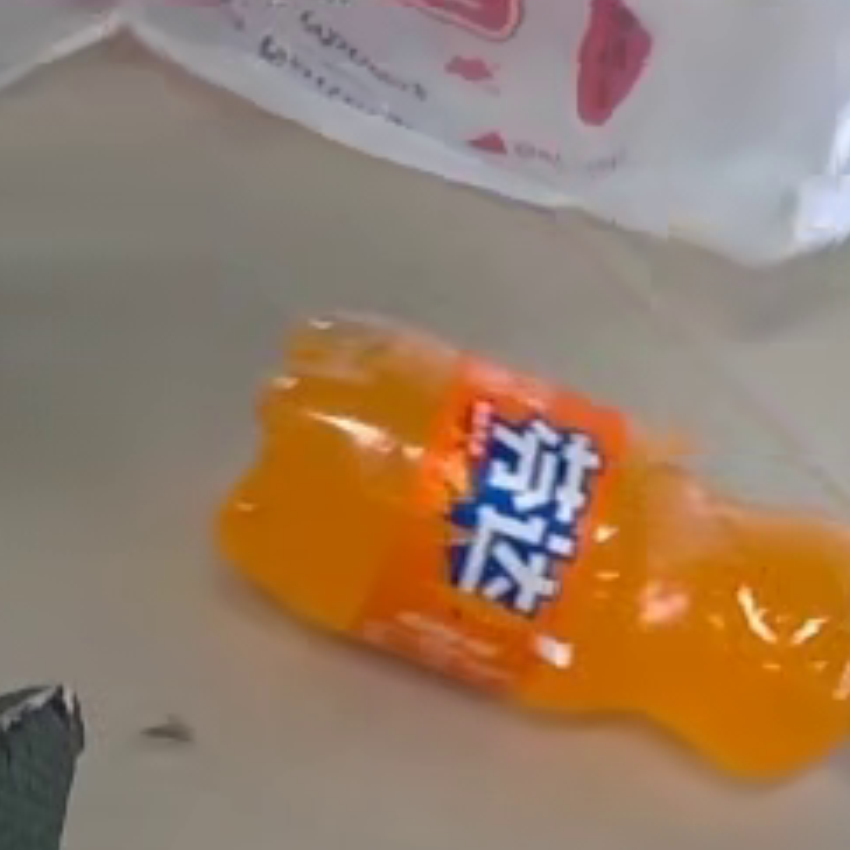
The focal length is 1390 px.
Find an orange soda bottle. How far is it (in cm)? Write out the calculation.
Location: (456, 515)
Edge pixels: (569, 712), (668, 454)
Size in pixels = sqrt((668 - 569)^2 + (712 - 454)^2) = 276 px
Actual size ≈ 5.3 cm
Distance = focal length * actual size / size in pixels = 1390 * 5.3 / 276 = 26.7 cm
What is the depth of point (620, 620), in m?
0.254
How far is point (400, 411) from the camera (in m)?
0.254
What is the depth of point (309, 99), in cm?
42.7
